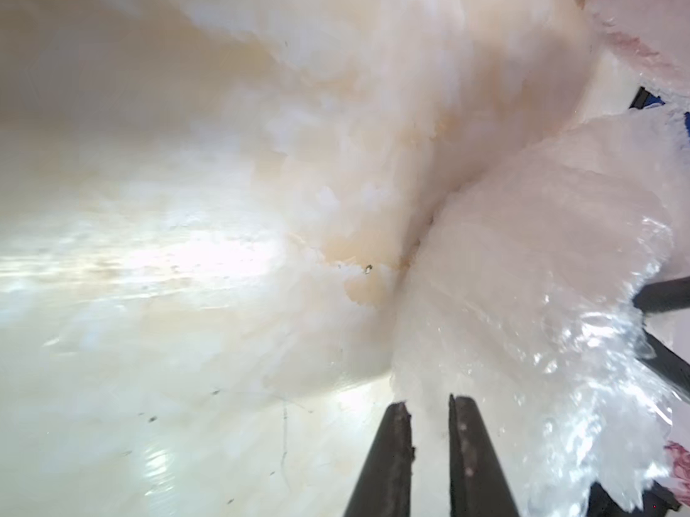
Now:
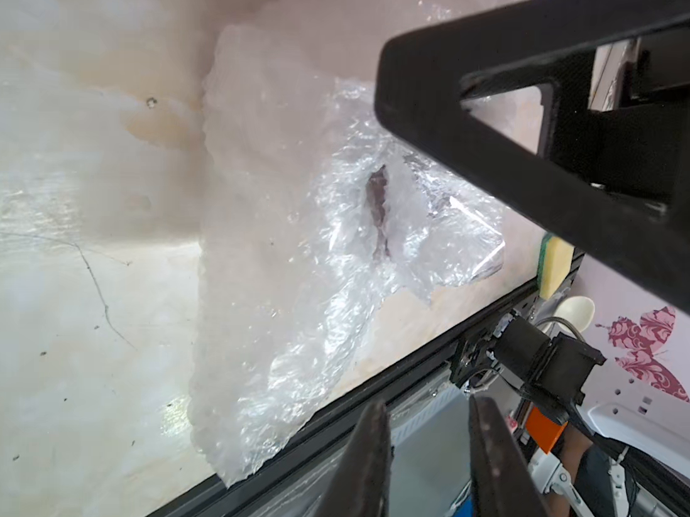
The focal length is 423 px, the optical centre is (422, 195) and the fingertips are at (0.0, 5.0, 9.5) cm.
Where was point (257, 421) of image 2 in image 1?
out of view
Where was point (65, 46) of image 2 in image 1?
[329, 231]
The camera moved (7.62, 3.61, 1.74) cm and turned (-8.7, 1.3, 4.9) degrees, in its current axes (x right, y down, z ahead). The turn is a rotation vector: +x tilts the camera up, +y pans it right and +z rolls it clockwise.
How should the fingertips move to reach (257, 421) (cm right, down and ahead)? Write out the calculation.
Match in image 1: out of view, so can't triangulate
Depth by eye ≈ 14.0 cm
Right of the camera ≈ -5.5 cm
Down from the camera ≈ 7.0 cm
Offset = (right, down, depth) - fingertips = (-5.5, 7.0, 14.0) - (0.0, 5.0, 9.5) = (-5.5, 2.0, 4.5) cm
Is that point where the fingertips would close? no
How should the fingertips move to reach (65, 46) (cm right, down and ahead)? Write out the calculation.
Match in image 1: (329, 231)
Lens distortion: small
With the camera's turn undone = (329, 231) rotated by (8.7, -1.3, -4.9) degrees = (320, 175)
Shift in x = 320 - 65 = 255 px
Pixels from centre = 320 - 422 = -102 px
Depth = (focal length * move right - pixels from centre * move ahead) / shift = (423 * 7.62 - (-102) * 1.74) / 255 = (3223.26 - (-177.48)) / 255 = 3400.74 / 255 = 13.3 cm
Right of the camera ≈ -11.3 cm
Down from the camera ≈ -4.4 cm
Offset = (right, down, depth) - fingertips = (-11.3, -4.4, 13.3) - (0.0, 5.0, 9.5) = (-11.3, -9.4, 3.8) cm
Is that point where the fingertips would close? no
